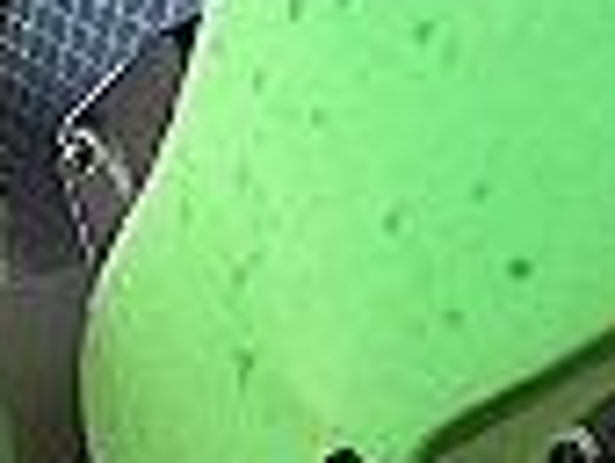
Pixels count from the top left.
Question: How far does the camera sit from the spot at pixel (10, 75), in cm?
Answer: 119.0 cm.

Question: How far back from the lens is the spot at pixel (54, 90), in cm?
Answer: 113.6 cm.

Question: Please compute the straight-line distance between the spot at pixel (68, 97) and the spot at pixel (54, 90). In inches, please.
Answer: 1.8 in.

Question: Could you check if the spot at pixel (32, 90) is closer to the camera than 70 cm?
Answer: No.

